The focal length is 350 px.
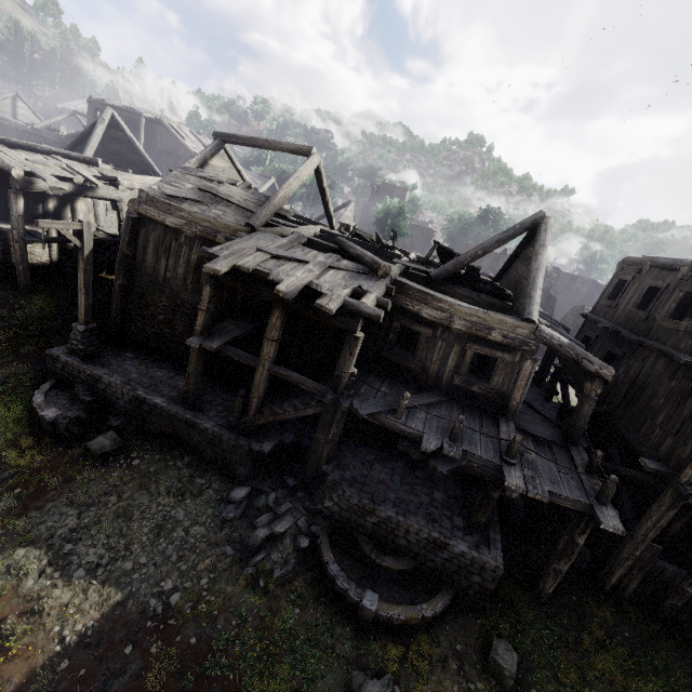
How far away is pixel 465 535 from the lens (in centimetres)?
943

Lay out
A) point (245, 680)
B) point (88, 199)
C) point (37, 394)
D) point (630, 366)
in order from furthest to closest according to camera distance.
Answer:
point (88, 199), point (630, 366), point (37, 394), point (245, 680)

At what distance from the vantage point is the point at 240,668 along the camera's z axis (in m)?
7.28

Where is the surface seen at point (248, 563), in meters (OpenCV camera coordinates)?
(-2.51, 5.58, 8.86)

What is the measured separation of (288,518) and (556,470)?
7502 mm

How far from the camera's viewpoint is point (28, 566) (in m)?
7.88

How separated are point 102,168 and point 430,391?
2059cm

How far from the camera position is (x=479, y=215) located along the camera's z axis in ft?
223

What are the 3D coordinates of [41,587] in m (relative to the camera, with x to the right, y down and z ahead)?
(-6.80, 5.40, 7.73)

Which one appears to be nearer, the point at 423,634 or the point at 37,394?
the point at 423,634

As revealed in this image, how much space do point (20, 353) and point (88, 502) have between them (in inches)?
317

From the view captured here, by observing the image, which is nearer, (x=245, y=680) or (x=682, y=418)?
(x=245, y=680)

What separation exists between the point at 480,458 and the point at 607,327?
9402 millimetres

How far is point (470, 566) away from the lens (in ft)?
29.0

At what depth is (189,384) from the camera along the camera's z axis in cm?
1107

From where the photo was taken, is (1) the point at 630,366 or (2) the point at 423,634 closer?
(2) the point at 423,634

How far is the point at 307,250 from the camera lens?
10953mm

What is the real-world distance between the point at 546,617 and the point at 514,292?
395 inches

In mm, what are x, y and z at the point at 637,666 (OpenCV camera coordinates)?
(7455, 8202, 8852)

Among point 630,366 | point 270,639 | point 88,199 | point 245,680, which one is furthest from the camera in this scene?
point 88,199

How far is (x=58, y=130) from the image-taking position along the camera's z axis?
1657 inches

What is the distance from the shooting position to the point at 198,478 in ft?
35.0

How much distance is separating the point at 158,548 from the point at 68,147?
91.1 feet
